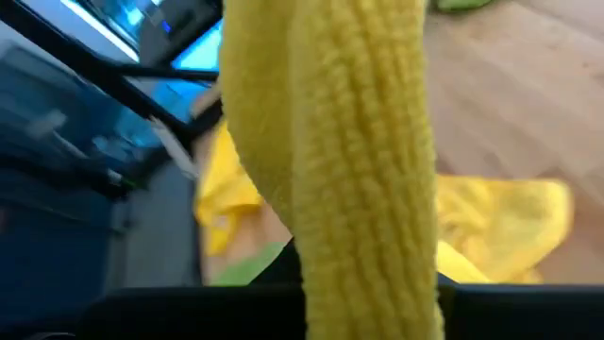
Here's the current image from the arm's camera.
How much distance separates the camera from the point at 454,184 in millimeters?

363 mm.

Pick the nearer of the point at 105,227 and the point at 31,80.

The point at 31,80.

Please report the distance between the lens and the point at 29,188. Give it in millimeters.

2096 mm.

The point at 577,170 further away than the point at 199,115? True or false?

False.

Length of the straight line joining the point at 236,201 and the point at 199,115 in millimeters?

344 mm.

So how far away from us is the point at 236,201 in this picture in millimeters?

495 mm.

